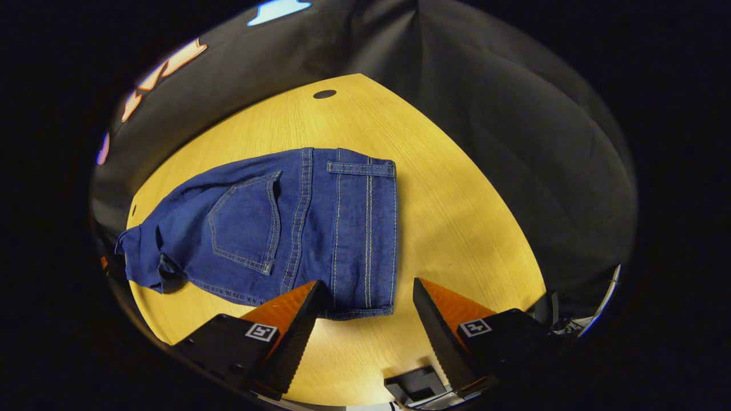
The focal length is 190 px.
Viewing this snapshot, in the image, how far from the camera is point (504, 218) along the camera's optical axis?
183mm

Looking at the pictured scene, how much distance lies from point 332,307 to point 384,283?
5.2 centimetres

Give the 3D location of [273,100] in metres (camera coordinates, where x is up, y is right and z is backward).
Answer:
(0.344, -0.256, -0.368)

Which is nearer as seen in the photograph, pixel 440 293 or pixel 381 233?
pixel 440 293

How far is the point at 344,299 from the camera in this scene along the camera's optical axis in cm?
13.7

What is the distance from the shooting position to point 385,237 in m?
0.163

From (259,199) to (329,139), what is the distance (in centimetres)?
14.5

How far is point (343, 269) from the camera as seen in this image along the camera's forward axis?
0.483ft

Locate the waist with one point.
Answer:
[377, 229]

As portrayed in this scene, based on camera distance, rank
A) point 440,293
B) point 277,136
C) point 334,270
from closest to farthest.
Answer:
point 440,293 < point 334,270 < point 277,136

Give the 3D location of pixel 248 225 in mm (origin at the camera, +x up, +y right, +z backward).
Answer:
(-20, -130, -172)

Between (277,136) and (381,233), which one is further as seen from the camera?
(277,136)

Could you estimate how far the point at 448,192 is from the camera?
20.1 centimetres

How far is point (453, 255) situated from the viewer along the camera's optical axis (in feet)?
0.546

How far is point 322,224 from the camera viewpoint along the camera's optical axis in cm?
16.9

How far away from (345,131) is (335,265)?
0.225 metres

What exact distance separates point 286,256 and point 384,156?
18.0 centimetres

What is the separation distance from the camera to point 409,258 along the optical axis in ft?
0.548
